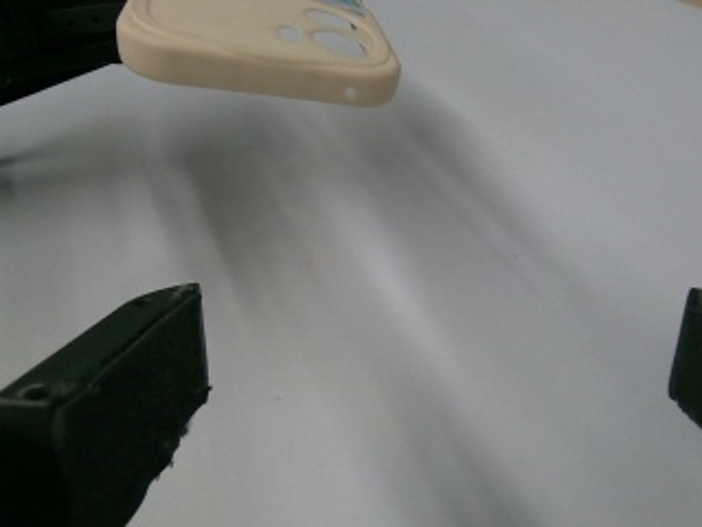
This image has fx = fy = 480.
Operator: If I drew a straight line from the spot at [626, 132] to the spot at [505, 176], how long would it be in metres? Format: JSON
Robot: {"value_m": 0.072}
Operator: How much distance separates the camera from the spot at [211, 121] in metres? Format: JSON
Robot: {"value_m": 0.369}
Operator: What distance separates the spot at [505, 176] from the camera in metres? Format: JSON
Robot: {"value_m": 0.255}
